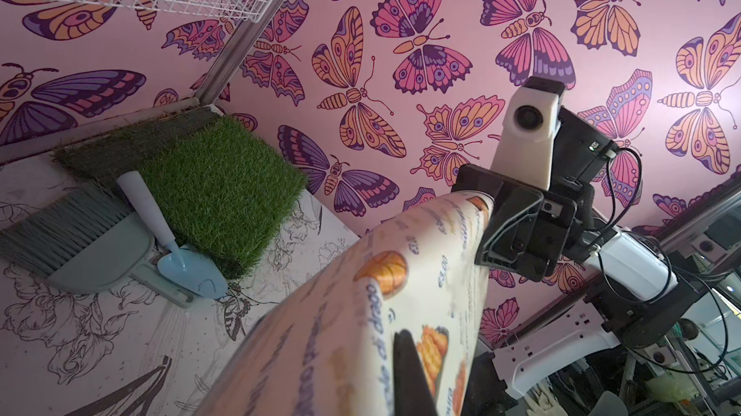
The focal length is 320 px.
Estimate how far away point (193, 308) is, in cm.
42.2
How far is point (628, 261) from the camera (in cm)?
43.6
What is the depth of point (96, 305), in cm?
34.9
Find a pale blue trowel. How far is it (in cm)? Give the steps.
Location: (187, 267)
Endpoints: (122, 191), (213, 299)
Span in pixels = √((213 - 122)² + (299 - 191)²) = 141 px
Actual span ≈ 17.9 cm
Distance = focal length · actual span / span in pixels = 320 · 17.9 / 141 = 40.6 cm
